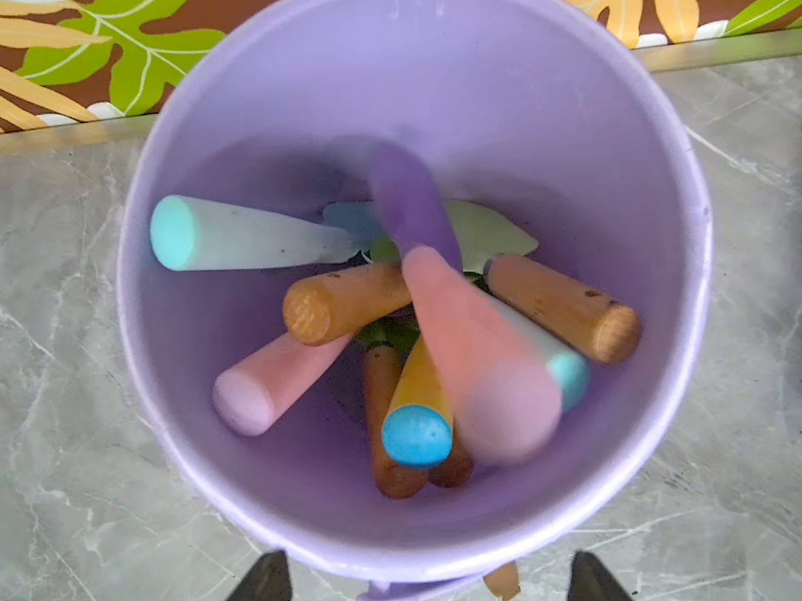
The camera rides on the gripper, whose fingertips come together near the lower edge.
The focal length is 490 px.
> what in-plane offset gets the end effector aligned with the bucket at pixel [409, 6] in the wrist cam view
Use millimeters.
6 mm left and 101 mm up
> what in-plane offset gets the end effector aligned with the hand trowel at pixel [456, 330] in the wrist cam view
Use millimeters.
11 mm right and 5 mm up
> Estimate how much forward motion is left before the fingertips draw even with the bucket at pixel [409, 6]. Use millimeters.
around 165 mm
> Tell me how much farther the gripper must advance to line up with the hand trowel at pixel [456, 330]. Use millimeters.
around 86 mm
